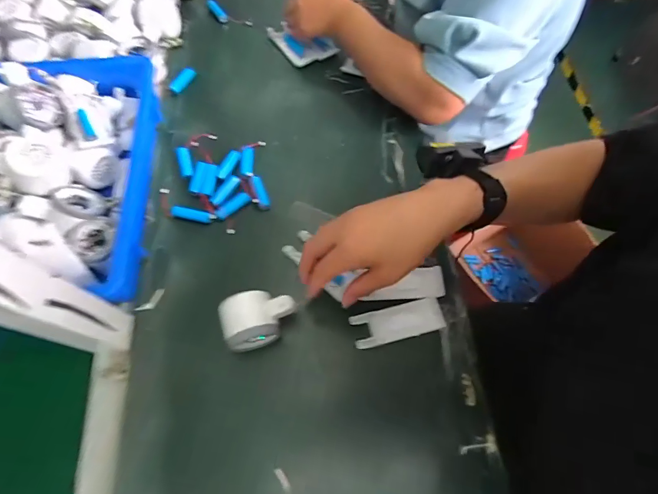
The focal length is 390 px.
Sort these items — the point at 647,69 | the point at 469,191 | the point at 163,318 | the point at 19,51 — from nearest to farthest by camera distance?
1. the point at 469,191
2. the point at 163,318
3. the point at 19,51
4. the point at 647,69

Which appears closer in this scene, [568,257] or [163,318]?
[163,318]

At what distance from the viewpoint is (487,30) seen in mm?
461

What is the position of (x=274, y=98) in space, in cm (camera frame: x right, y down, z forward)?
(-9.1, -24.9, 64.1)

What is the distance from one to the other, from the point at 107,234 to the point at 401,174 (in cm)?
40.3

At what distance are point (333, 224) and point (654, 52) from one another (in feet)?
6.003

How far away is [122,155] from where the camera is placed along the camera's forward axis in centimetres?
55.6

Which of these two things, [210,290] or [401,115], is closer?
[210,290]

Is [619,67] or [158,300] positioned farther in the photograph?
[619,67]

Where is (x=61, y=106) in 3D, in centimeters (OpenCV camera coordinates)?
(-36.4, -19.1, 52.2)

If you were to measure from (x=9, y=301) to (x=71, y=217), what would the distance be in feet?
0.687

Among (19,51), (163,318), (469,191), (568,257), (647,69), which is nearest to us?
(469,191)

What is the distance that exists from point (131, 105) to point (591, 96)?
1879mm

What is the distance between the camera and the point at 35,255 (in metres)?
0.410

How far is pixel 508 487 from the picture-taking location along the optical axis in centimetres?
41.1

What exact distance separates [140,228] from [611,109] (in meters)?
1.903

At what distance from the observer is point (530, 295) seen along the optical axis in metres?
1.292

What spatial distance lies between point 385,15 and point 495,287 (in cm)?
95.1

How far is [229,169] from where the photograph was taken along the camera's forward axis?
1.826ft

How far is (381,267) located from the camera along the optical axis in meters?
0.353

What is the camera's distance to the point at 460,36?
1.540ft

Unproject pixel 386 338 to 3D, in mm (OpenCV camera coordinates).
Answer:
(68, 108, 461)

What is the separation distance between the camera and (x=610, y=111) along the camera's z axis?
63.82 inches
